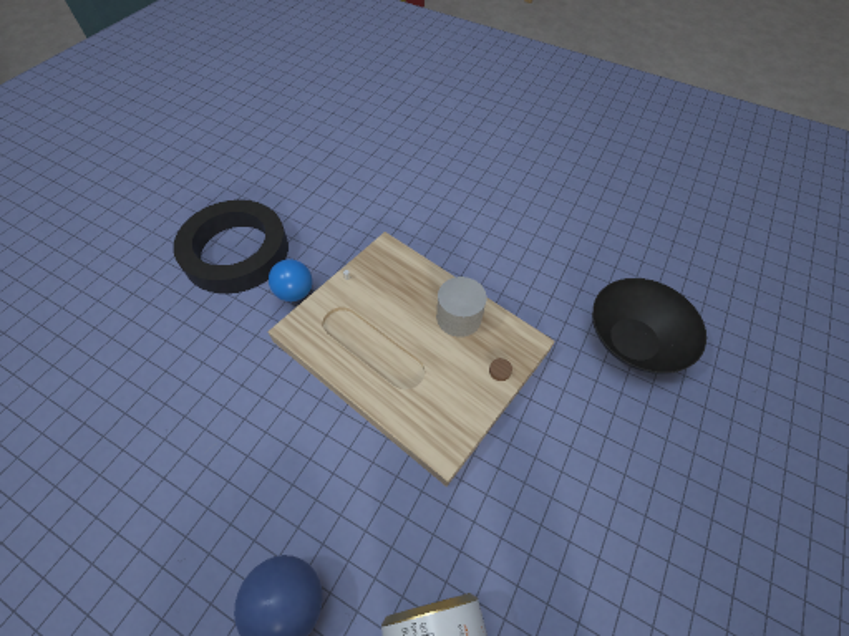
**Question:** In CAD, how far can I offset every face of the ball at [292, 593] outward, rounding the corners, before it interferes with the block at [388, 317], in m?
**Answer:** 0.108 metres.

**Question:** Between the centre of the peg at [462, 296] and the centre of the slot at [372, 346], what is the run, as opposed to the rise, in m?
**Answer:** 0.088 metres.

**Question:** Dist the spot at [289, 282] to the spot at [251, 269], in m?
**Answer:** 0.054 metres.

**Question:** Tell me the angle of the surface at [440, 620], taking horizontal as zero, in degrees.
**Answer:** 7°.

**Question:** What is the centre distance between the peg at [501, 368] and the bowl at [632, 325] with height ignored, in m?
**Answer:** 0.148 metres.

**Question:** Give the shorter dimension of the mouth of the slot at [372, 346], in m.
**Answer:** 0.034 metres.

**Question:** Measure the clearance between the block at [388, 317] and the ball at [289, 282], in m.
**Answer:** 0.006 metres.

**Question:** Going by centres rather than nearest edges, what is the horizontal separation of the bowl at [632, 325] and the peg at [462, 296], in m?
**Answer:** 0.176 metres.

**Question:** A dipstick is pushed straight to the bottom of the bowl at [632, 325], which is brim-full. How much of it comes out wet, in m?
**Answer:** 0.032 metres.

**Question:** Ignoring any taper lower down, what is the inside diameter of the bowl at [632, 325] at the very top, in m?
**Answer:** 0.102 metres.

